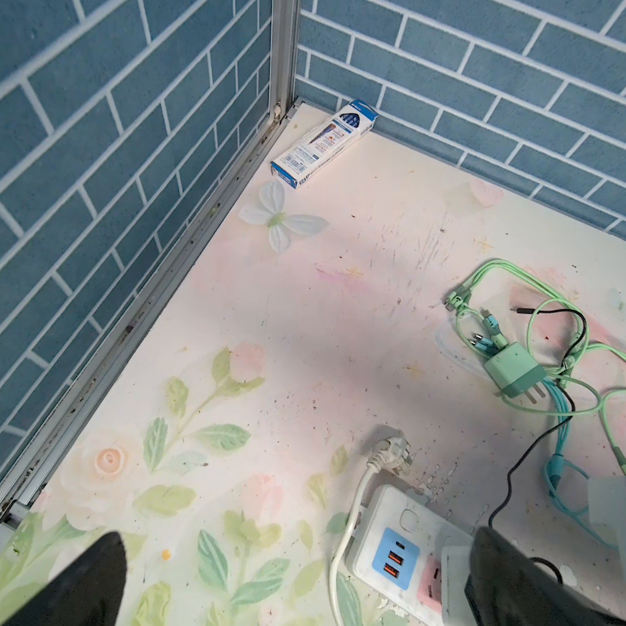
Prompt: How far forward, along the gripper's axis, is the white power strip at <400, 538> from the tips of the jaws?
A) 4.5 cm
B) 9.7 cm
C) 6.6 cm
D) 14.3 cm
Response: D

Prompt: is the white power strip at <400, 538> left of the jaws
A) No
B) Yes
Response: A

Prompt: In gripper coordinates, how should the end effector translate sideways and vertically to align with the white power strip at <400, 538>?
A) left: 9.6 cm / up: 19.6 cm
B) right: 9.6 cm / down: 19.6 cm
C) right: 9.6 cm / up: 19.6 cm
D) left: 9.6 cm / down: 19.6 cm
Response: B

